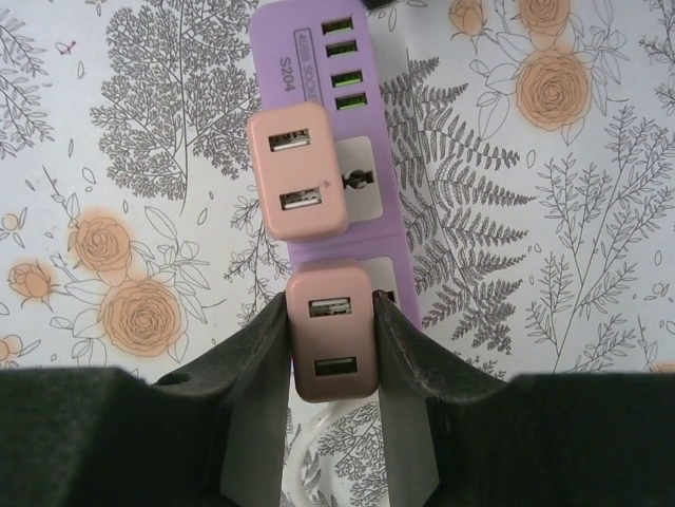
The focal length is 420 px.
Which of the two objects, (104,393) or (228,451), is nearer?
(104,393)

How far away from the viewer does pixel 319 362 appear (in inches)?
4.90

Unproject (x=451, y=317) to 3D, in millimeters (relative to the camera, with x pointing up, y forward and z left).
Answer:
(-34, 217, -59)

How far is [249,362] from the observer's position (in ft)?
0.281

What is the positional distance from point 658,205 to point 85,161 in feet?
0.965

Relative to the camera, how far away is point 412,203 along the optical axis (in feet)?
0.690

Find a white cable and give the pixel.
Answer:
(307, 445)

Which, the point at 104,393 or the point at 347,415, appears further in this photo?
the point at 347,415

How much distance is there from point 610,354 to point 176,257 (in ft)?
0.773

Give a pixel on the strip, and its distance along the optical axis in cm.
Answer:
[271, 36], 15.8 cm

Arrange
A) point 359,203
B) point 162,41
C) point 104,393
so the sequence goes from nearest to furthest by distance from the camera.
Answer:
point 104,393
point 359,203
point 162,41

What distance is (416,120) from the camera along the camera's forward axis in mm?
207

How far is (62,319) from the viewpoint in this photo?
20.4 centimetres

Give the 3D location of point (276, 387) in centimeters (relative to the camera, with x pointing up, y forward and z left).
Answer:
(-3.5, 10.8, 1.6)

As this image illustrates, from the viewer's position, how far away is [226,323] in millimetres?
209

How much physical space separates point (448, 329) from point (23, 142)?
0.229 meters

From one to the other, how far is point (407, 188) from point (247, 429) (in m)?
0.157

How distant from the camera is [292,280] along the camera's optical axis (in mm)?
122

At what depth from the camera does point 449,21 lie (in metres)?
0.204
